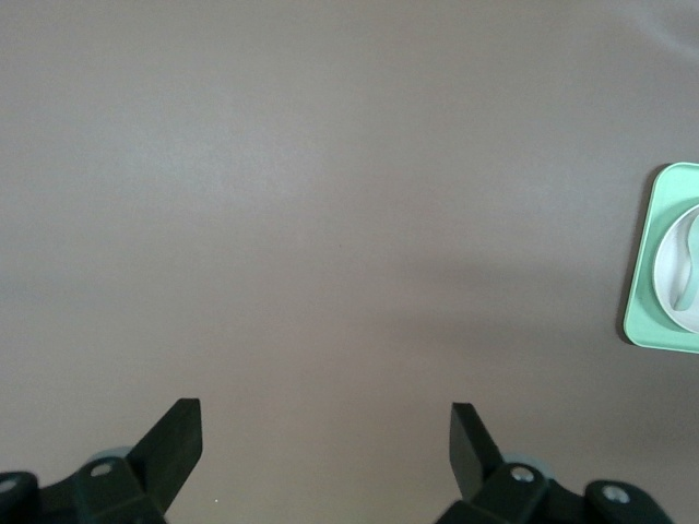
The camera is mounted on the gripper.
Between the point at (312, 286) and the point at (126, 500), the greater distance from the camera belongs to the point at (312, 286).
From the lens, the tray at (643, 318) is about 613 millimeters away.
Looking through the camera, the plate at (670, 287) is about 598 millimeters away.
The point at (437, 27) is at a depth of 568 millimeters.
